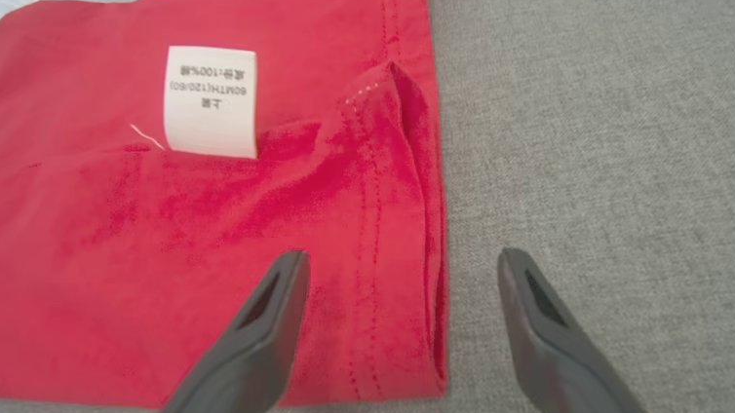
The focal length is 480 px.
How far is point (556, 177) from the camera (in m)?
0.131
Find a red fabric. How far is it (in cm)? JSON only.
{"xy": [35, 259], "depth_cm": 14.5}
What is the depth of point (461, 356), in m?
0.112
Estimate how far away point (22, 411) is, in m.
0.133
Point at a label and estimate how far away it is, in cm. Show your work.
Position in the image: (209, 76)
Opposite edges: (210, 48), (210, 154)
Apparent span = 154 - 48 = 106 px
Physical span ≈ 2.9 cm
Depth = focal length × physical span / apparent span = 480 × 2.9 / 106 = 13.1 cm
